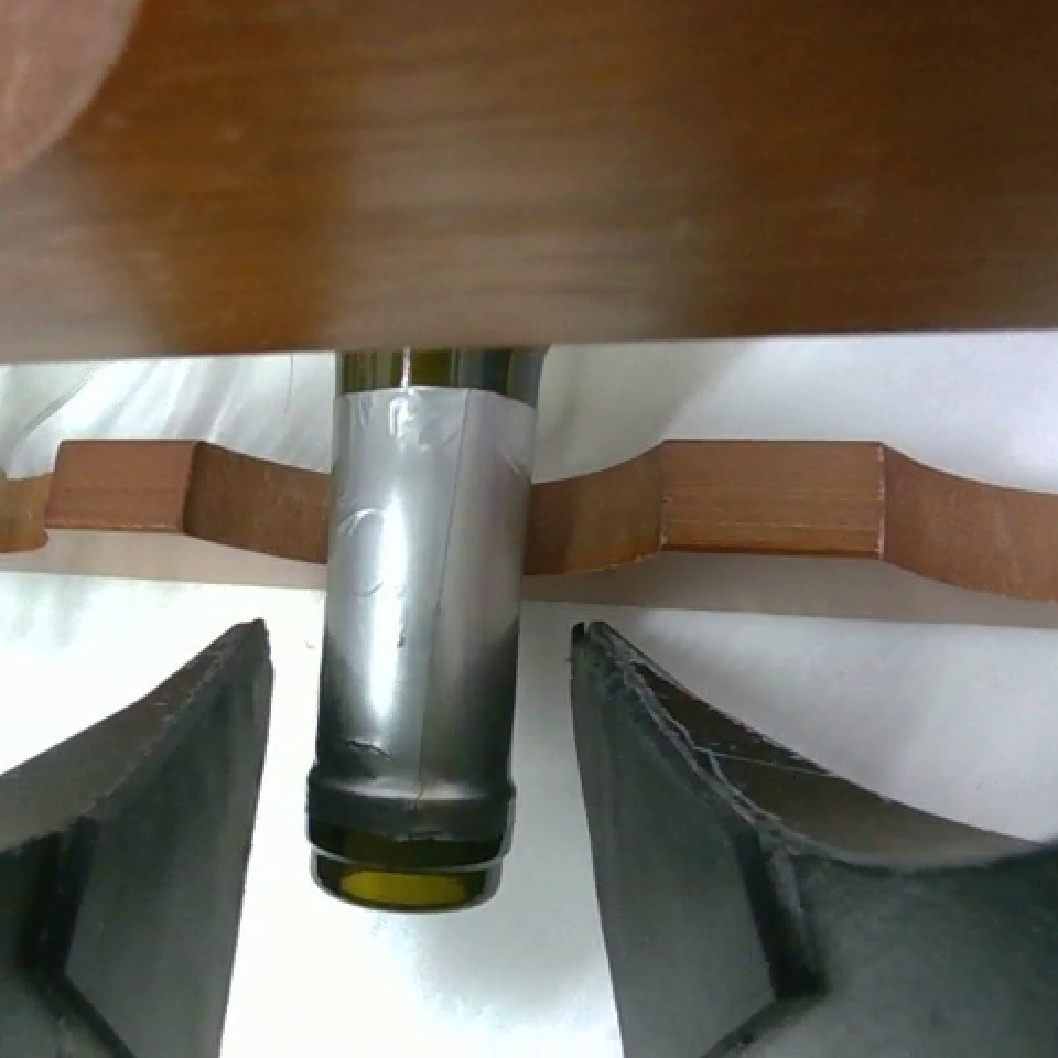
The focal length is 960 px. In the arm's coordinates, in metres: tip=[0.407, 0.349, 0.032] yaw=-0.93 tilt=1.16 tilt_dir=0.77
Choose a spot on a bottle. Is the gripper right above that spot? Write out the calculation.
Bottle: pixel (437, 406)
Spot straight below the gripper: (419, 639)
Gap right in the picture ≈ 0.012 m
Gap up in the picture ≈ 0.025 m
Picture right, in the arm's axes = (cos(yaw), sin(yaw)) = (cos(-0.93), sin(-0.93)) = (0.598, -0.802)
Picture up, in the arm's axes = (-sin(yaw), cos(yaw)) = (0.802, 0.598)
Move = gap right · picture right + gap up · picture up = 0.012 · (0.598, -0.802) + 0.025 · (0.802, 0.598) = (0.027, 0.005) m
Target = tip + move = (0.407, 0.349) + (0.027, 0.005) = (0.434, 0.354) m
Length of the move = √(0.027² + 0.005²) = 0.027 m
Lined up (within 0.02 m)? 0.027 ≥ 0.02, so no
